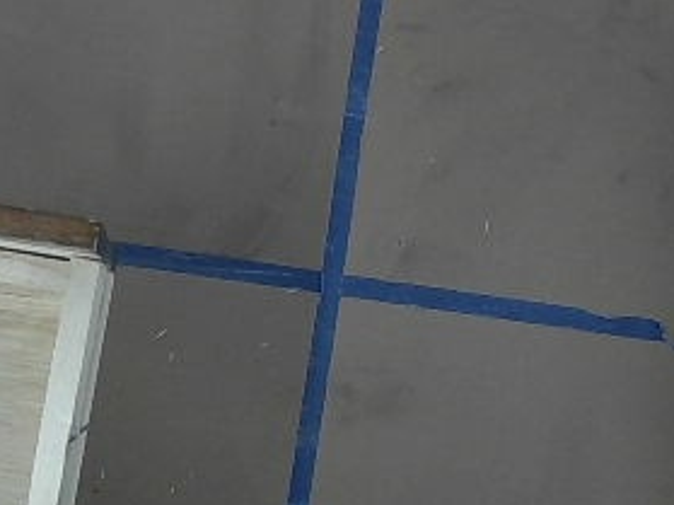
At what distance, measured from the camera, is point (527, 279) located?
0.52 metres

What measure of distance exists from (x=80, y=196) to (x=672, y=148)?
0.27m

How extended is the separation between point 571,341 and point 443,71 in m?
0.14

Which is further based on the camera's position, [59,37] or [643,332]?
[643,332]

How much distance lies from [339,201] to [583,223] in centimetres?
11.2

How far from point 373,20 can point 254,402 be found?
0.18 metres

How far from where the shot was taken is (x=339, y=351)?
0.51 metres

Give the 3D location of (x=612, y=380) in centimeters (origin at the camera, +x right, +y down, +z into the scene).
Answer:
(12.5, 5.9, 52.8)

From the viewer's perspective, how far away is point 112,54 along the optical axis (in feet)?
1.64

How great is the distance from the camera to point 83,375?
13.69 inches

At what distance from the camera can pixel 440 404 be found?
0.52 metres

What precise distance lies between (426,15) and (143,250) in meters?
0.17

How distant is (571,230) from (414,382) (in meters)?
0.10

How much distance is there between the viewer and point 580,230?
20.71 inches

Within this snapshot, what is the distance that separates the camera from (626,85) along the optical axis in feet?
1.73

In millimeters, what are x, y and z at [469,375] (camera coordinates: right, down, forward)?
(60, 56, 520)

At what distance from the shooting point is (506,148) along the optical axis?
20.54 inches

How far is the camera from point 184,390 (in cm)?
50.5

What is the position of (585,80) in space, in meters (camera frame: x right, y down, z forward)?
(0.112, -0.078, 0.526)
